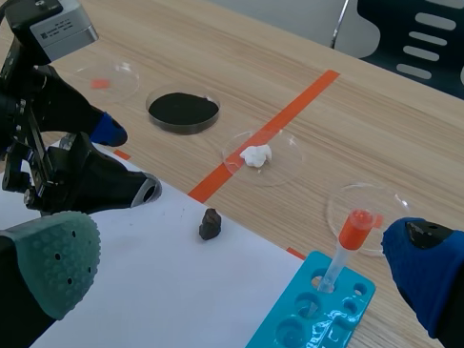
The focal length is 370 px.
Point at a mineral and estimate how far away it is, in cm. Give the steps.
Location: (211, 225)
Edges: (205, 240), (216, 212)
Apparent size = sqrt((216 - 205)**2 + (240 - 212)**2) = 30 px
Actual size ~ 2.8 cm
Depth = focal length * actual size / apparent size = 370 * 2.8 / 30 = 34.5 cm
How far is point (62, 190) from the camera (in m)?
0.27
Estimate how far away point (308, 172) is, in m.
0.42
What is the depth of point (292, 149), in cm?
44.1
